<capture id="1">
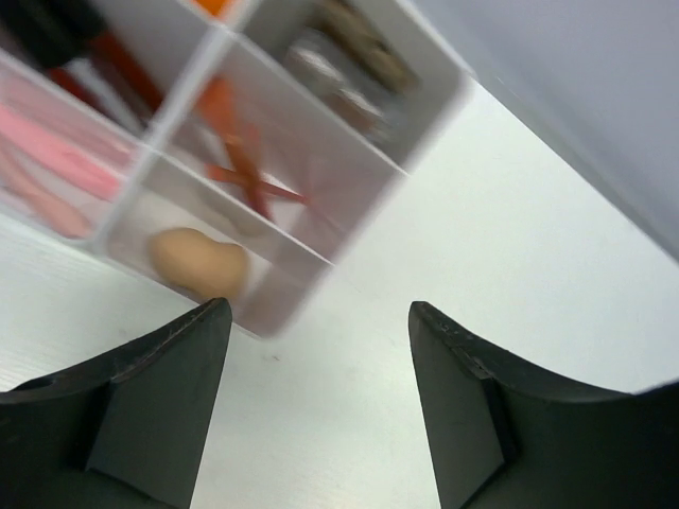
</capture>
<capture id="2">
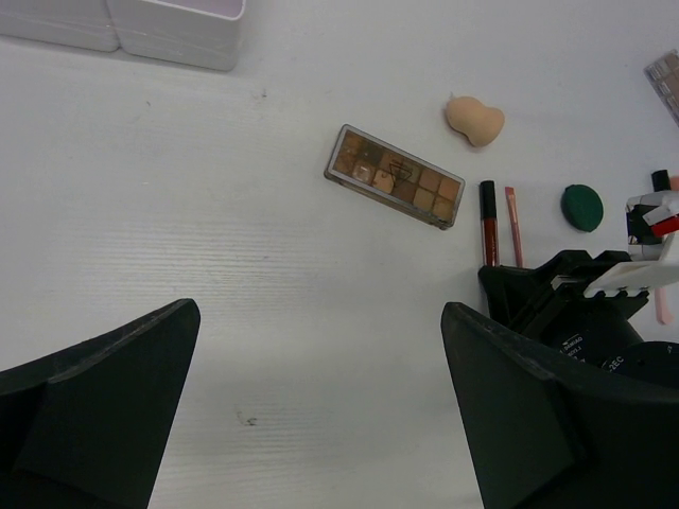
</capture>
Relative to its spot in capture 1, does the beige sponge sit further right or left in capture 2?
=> right
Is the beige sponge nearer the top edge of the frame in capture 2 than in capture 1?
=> yes
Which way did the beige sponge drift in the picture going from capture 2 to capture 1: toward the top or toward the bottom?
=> toward the bottom
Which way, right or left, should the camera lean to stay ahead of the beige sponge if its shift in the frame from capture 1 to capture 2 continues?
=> right
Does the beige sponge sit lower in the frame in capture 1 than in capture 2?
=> yes
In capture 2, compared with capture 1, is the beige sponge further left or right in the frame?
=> right
